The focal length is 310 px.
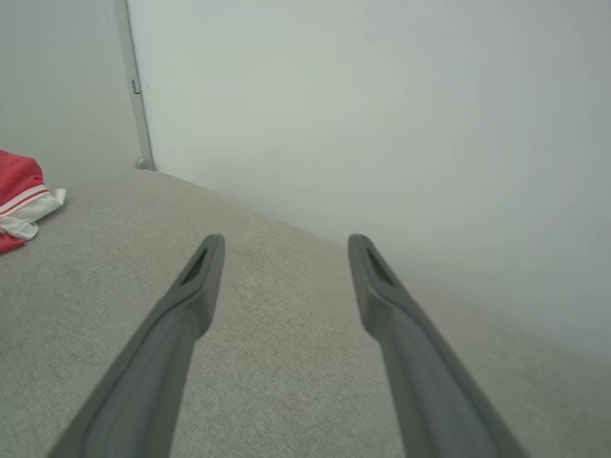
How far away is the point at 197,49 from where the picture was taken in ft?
2.206

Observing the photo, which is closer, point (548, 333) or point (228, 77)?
point (548, 333)

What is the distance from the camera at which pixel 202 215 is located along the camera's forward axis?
0.454m

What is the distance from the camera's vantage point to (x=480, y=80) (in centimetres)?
42.1

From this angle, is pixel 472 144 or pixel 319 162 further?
pixel 319 162

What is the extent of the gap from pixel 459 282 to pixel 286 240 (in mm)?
322

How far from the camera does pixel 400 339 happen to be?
0.241 ft

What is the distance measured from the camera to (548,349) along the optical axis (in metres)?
0.322

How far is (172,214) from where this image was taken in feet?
1.453

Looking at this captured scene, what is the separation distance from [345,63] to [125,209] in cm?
41.9

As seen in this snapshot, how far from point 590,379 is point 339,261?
0.876ft

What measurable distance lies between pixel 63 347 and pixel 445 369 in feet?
0.963

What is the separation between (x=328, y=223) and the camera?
65.8cm

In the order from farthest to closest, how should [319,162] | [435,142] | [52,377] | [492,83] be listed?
[319,162], [435,142], [492,83], [52,377]

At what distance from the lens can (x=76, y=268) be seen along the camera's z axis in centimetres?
31.4

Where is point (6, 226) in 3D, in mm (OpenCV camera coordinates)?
(-353, -2, 328)

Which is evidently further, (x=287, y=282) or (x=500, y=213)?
(x=500, y=213)

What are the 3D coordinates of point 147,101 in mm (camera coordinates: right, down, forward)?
(-459, -372, 853)

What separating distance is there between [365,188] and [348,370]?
1.250 feet

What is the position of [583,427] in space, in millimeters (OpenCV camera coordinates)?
(217, 155, 242)

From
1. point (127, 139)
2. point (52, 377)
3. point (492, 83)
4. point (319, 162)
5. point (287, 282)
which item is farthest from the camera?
point (127, 139)

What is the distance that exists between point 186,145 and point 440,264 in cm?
69.0

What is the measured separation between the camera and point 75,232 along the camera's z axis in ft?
1.219
